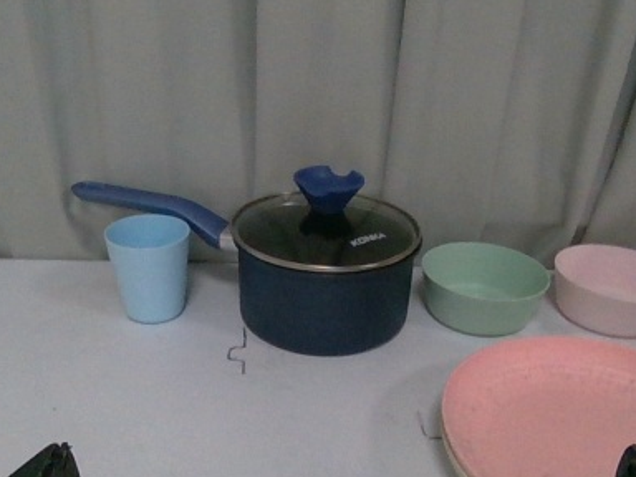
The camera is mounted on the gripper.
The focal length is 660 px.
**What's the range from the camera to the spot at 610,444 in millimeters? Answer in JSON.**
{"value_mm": 474}

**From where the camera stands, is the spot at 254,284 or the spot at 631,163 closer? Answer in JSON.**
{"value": "spot at 254,284"}

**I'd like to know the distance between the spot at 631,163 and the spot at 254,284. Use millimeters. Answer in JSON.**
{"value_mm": 393}

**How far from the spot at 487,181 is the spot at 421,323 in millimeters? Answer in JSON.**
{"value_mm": 158}

